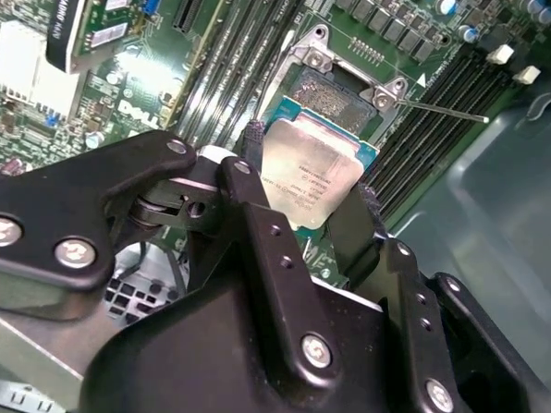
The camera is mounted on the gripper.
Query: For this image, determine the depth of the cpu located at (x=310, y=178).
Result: 14.7 centimetres
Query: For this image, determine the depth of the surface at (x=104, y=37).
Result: 15.9 centimetres
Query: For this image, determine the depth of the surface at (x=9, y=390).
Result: 25.8 centimetres
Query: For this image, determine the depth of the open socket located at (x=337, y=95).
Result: 21.6 centimetres
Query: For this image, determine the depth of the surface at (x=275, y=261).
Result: 7.7 centimetres
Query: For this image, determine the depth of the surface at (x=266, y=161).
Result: 14.4 centimetres
